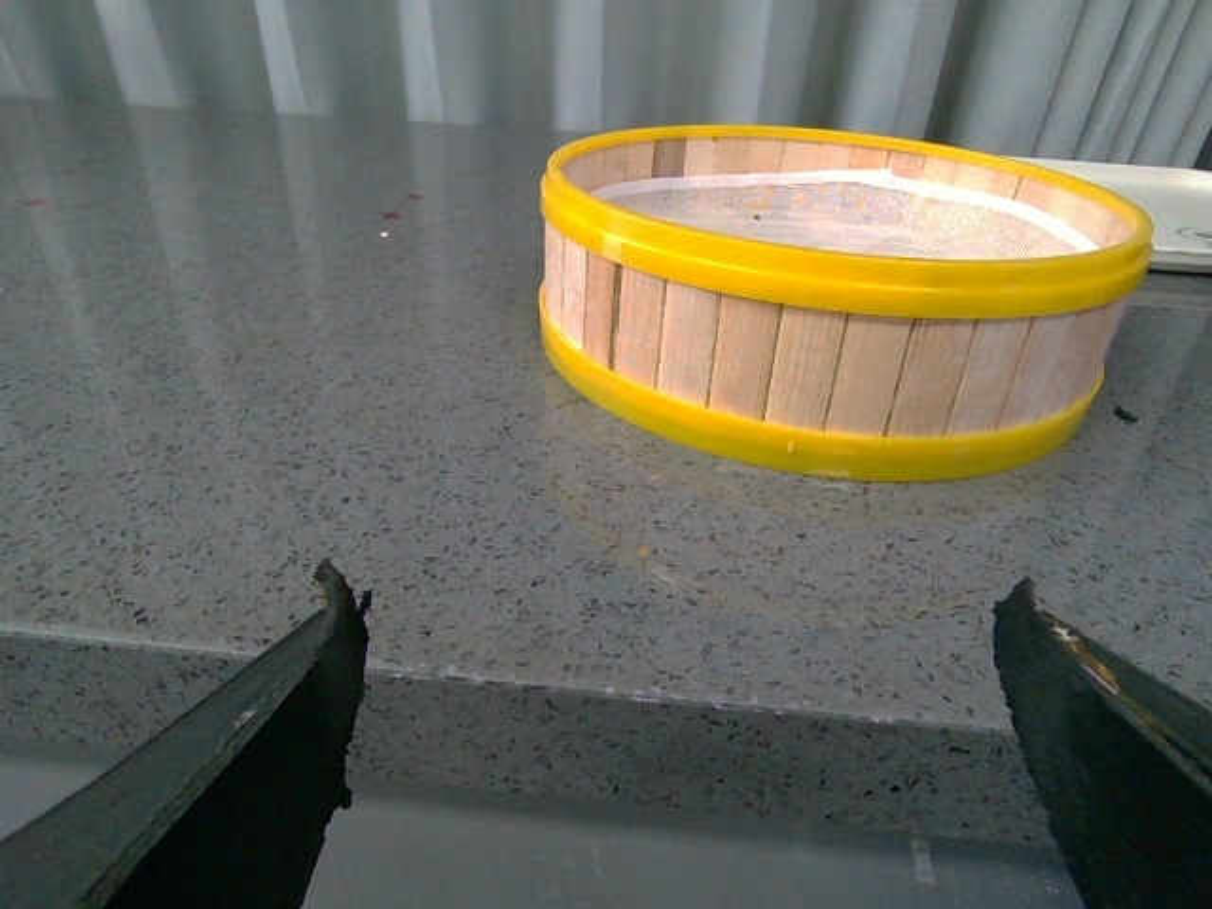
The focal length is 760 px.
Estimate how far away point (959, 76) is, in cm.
71.8
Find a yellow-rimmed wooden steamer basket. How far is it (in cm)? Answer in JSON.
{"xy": [781, 355], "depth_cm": 21.5}
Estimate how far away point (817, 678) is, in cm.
16.6
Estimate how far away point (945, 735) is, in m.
0.157
